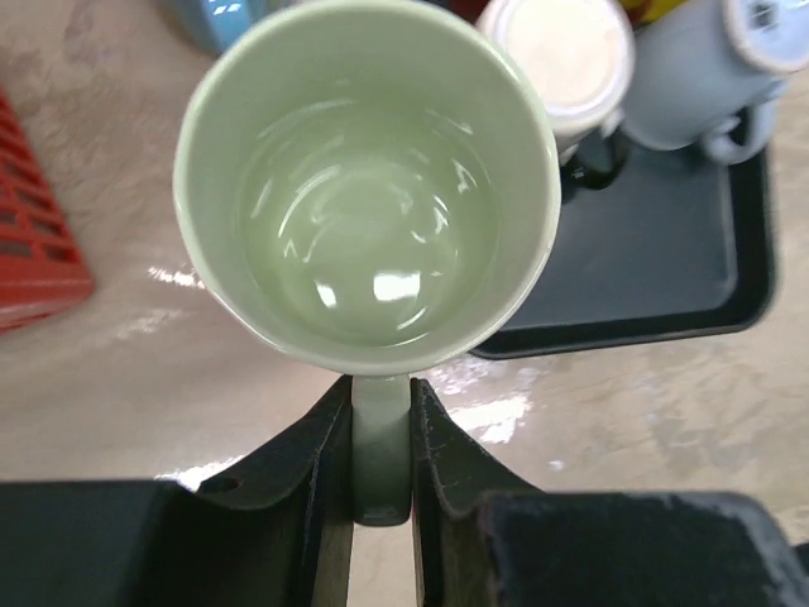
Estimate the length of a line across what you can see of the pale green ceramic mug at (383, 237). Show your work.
Real size ≈ 8.1 cm
Opposite edges: (246, 326), (550, 131)
Apparent size = √((550 - 246)² + (326 - 131)²) = 361 px
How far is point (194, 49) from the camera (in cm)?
29.3
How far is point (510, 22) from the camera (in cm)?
23.6
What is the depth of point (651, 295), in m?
0.342
